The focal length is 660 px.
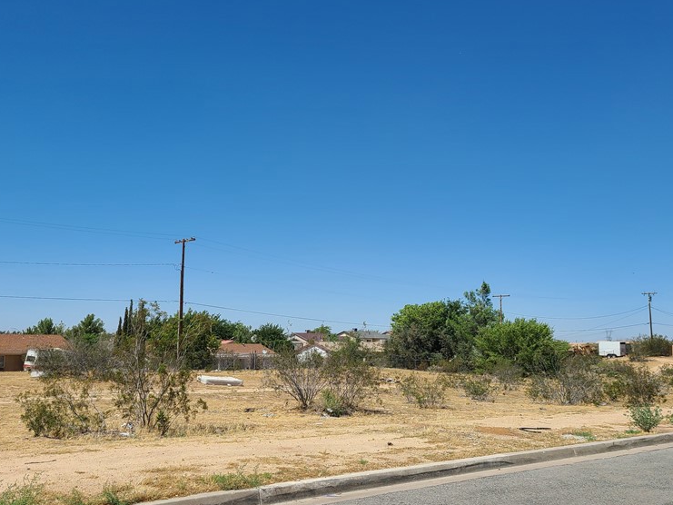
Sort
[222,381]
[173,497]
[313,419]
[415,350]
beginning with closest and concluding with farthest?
[173,497] → [313,419] → [222,381] → [415,350]

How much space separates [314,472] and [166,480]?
1964 millimetres

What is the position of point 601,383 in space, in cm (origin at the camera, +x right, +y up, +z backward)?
(1052, -524, -2627)

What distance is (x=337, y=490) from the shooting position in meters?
8.16

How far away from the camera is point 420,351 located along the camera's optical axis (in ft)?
223

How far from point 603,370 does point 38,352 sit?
31473mm

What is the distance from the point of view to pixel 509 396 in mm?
29512

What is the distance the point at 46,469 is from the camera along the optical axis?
328 inches

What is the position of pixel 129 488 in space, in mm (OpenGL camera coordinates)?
(-2314, -2641, -7221)

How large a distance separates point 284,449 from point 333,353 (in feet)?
34.4

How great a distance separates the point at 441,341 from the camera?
6887 cm

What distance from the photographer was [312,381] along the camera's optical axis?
2020 cm

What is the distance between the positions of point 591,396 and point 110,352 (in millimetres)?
18316

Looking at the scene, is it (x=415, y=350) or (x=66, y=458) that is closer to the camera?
(x=66, y=458)

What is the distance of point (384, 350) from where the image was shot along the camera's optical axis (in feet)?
227

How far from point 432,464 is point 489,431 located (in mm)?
5066

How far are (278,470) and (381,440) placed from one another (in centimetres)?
391

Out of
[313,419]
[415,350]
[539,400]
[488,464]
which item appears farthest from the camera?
[415,350]

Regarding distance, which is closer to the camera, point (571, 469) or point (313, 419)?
point (571, 469)

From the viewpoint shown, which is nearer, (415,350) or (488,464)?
(488,464)

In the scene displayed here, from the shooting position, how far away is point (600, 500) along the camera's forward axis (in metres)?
8.18

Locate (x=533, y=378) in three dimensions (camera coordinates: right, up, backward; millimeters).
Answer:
(8533, -5488, -28621)

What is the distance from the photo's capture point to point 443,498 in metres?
8.00
